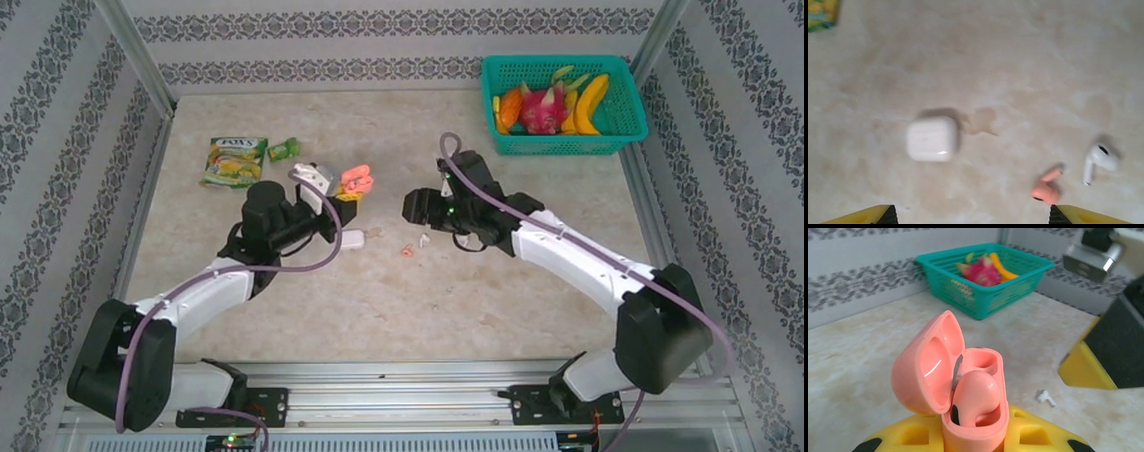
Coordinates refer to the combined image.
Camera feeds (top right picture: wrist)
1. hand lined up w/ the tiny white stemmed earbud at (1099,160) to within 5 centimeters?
no
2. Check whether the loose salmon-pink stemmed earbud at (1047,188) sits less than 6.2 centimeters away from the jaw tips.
no
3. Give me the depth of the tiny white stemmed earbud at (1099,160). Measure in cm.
20 centimeters
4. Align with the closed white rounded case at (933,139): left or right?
left
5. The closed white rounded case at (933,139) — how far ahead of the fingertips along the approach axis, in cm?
17 centimeters
